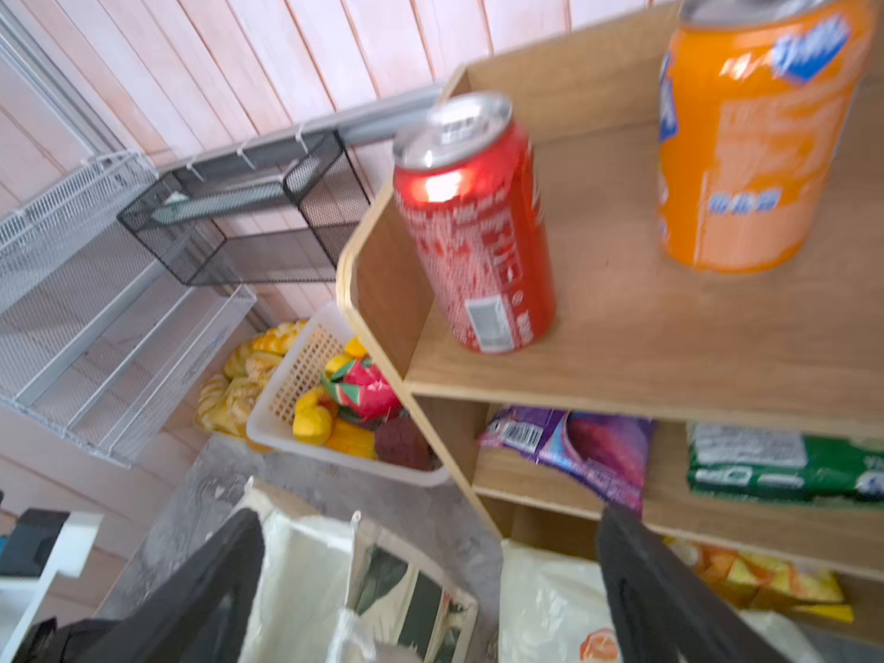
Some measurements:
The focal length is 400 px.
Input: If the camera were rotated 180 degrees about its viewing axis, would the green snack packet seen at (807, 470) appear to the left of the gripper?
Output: Yes.
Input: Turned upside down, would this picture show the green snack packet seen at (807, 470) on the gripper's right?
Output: No.
